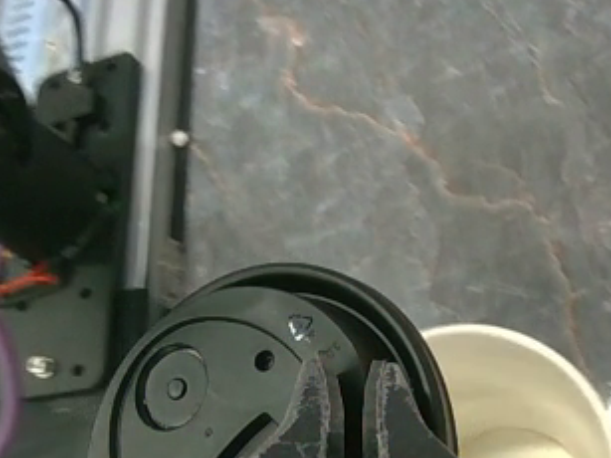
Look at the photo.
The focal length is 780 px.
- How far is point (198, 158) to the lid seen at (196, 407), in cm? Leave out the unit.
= 26.8
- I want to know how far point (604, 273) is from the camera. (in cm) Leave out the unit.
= 30.2
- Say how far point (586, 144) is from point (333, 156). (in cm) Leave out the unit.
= 12.0
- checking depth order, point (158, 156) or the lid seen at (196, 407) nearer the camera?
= lid seen at (196, 407)
